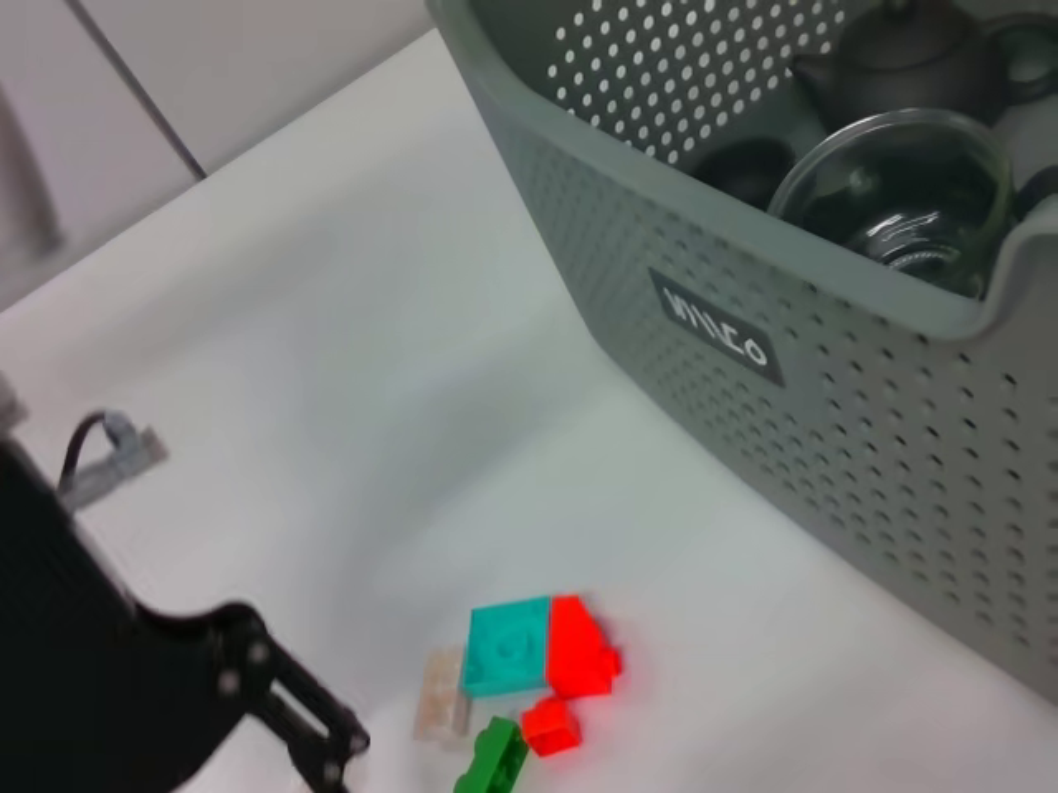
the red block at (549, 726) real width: 1.7 cm.
